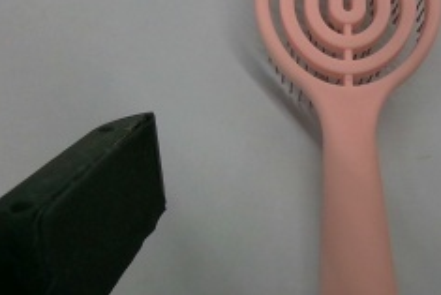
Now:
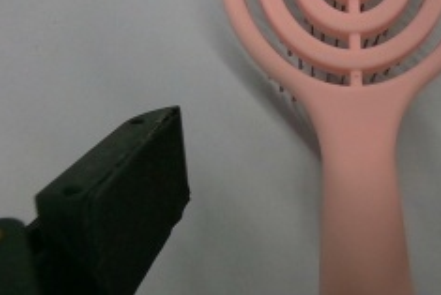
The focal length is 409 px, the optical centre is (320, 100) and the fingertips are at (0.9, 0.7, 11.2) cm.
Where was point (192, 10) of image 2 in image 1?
[222, 31]
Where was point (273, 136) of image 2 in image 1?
[283, 128]
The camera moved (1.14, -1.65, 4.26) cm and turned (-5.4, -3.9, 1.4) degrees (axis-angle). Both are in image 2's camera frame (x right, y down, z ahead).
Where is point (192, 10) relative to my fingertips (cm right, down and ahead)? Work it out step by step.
In image 1: (222, 31)
Lens distortion: small
Without the rotation = (222, 31) rotated by (5.4, 3.9, -1.4) degrees = (247, -6)
Shift in x = 247 − 192 = 55 px
Pixels from centre = 247 − 320 = -73 px
Depth = (focal length × move right − pixels from centre × move ahead) / shift = (409 × 1.14 − (-73) × 4.26) / 55 = (466.26 − (-310.98)) / 55 = 777.24 / 55 = 14.1 cm
Right of the camera = (x − centre x) × depth / focal length = (192 − 320) × 14.1 / 409 = -4.4 cm
Down from the camera = (y − centre y) × depth / focal length = (10 − 100) × 14.1 / 409 = -3.1 cm
Offset = (right, down, depth) − fingertips = (-4.4, -3.1, 14.1) − (0.9, 0.7, 11.2) = (-5.3, -3.8, 2.9) cm
Would closing now pinch that exact spot? no
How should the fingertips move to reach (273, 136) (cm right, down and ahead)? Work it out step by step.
In image 1: (283, 128)
Lens distortion: small
Without the rotation = (283, 128) rotated by (5.4, 3.9, -1.4) degrees = (311, 90)
Shift in y = 90 − 136 = -46 px
Pixels from centre = 90 − 100 = -10 px
Depth = (focal length × move down − pixels from centre × move ahead) / shift = (409 × (-1.65) − (-10) × 4.26) / (-46) = (-674.85 − (-42.6)) / (-46) = -632.25 / (-46) = 13.7 cm
Right of the camera = (x − centre x) × depth / focal length = (273 − 320) × 13.7 / 409 = -1.6 cm
Down from the camera = (y − centre y) × depth / focal length = (136 − 100) × 13.7 / 409 = 1.2 cm
Offset = (right, down, depth) − fingertips = (-1.6, 1.2, 13.7) − (0.9, 0.7, 11.2) = (-2.5, 0.5, 2.5) cm
Would closing now pinch that exact spot? no
